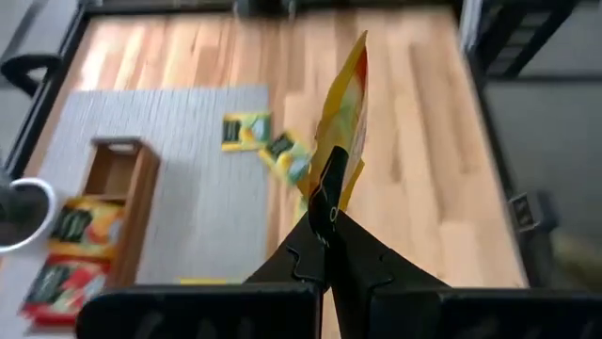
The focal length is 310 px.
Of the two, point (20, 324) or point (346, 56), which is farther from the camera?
point (346, 56)

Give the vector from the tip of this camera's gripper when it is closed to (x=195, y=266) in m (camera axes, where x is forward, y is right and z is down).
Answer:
(0.294, -0.154, 0.107)

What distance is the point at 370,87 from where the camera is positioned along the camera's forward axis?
52.0cm

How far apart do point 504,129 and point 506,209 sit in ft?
0.45

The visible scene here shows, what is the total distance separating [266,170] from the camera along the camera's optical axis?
46.0cm

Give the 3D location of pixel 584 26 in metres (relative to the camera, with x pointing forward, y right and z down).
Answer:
(1.259, 1.171, -0.604)

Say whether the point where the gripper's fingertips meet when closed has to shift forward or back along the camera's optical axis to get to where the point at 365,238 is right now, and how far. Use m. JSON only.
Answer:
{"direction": "back", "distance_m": 0.029}

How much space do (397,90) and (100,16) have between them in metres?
0.61

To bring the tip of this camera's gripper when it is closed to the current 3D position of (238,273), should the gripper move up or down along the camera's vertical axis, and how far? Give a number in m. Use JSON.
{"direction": "down", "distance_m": 0.114}

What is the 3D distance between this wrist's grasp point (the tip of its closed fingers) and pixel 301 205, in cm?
32.8

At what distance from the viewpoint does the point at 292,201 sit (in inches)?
17.25

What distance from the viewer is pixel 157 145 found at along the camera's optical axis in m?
0.48

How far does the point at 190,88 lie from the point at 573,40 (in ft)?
5.01

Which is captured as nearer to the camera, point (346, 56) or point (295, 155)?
point (295, 155)

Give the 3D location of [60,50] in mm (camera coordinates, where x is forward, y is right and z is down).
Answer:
(563, -454, -228)

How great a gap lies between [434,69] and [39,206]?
622mm

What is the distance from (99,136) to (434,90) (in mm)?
562

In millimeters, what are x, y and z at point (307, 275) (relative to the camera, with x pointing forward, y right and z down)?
(62, 1, 21)

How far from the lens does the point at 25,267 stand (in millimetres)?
410

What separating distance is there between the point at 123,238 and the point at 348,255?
0.39m

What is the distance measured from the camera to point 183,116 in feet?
1.66

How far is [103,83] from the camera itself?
1.781 ft

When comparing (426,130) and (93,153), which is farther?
(426,130)

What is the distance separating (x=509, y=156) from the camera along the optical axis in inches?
18.03

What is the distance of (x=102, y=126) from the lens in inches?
19.80
